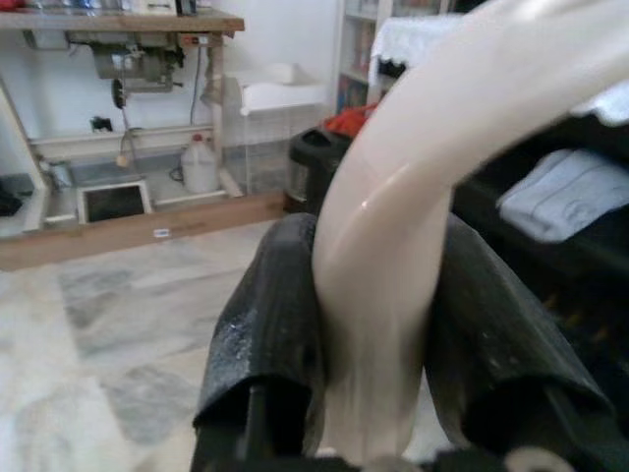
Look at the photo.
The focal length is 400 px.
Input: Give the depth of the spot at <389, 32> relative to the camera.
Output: 1.110m
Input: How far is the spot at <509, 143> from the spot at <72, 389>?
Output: 1.117m
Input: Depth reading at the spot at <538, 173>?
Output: 0.839m
